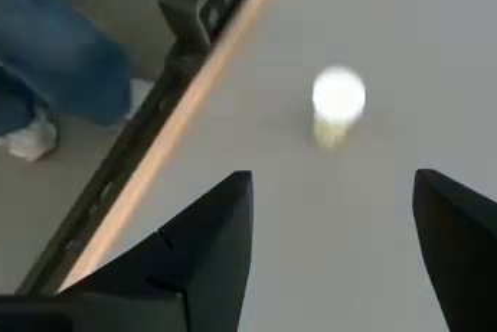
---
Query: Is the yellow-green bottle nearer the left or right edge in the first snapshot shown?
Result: right
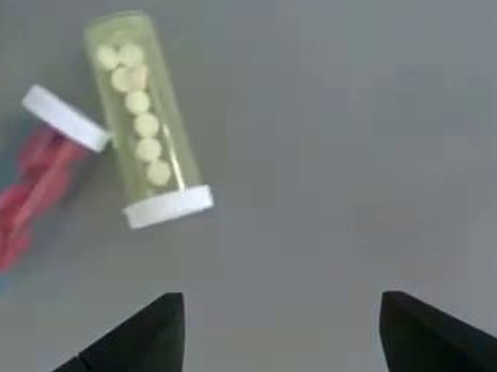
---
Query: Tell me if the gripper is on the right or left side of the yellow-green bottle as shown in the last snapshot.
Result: right
